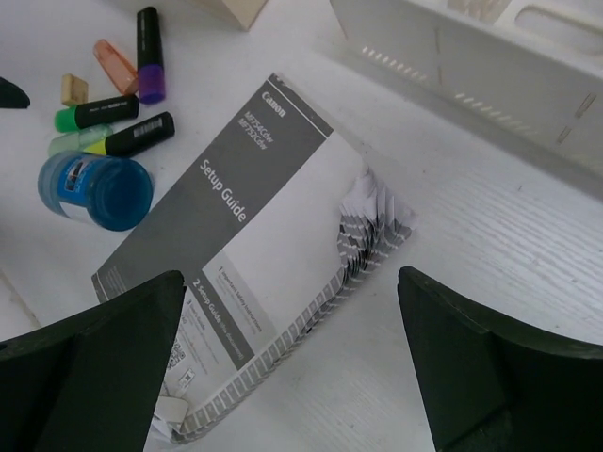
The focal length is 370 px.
Can you tell how far the markers seen at (138, 135) is from the camera, in meters? 0.351 metres
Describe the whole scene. A grey and white Canon setup guide lies at an angle on a pale tabletop, with its edges crumpled. Several markers, a small wooden block and a blue container sit at the upper left, and part of a white plastic bin or basket is at the upper right. Two dark gripper fingers reach in from the bottom corners.
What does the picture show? A printed Canon guide with crumpled edges lies on a pale surface between two dark gripper fingers, near some markers and a blue container.
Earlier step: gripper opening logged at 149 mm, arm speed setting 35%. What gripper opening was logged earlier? The logged gripper opening was 149 mm.
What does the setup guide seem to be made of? It seems to be made of paper.
